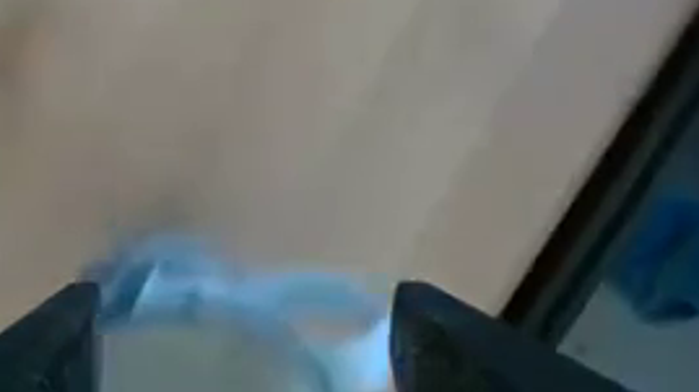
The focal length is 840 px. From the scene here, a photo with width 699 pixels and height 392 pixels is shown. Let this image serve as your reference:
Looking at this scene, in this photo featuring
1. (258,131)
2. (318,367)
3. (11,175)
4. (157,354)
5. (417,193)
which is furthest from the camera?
(417,193)

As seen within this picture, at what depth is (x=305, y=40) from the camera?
0.311m

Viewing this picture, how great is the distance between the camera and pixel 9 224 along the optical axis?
0.953 ft

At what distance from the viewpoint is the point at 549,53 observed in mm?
344

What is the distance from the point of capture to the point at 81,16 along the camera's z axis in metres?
0.282

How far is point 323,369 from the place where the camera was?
232mm

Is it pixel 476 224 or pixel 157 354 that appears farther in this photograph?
pixel 476 224

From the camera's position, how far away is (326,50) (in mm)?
314

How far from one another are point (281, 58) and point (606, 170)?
0.141 metres

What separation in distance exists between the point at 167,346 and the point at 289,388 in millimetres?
35

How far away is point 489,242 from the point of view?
1.167 ft

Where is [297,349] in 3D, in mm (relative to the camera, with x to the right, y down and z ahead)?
(-14, 40, 222)

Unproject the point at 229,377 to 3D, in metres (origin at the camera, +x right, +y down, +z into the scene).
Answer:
(-0.031, 0.047, 0.216)

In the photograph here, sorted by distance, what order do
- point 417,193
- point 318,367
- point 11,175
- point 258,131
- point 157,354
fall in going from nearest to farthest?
1. point 157,354
2. point 318,367
3. point 11,175
4. point 258,131
5. point 417,193

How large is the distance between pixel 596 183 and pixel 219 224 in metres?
0.152

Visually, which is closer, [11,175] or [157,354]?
[157,354]

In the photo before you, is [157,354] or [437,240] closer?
[157,354]

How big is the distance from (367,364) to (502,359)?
159 millimetres

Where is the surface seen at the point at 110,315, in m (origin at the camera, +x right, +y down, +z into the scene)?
(-0.060, 0.030, 0.205)

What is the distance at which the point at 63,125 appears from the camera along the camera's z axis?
28.9 cm

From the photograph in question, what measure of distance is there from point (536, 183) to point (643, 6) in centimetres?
7.8

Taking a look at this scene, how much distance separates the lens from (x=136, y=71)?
293mm

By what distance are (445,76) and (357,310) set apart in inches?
3.83
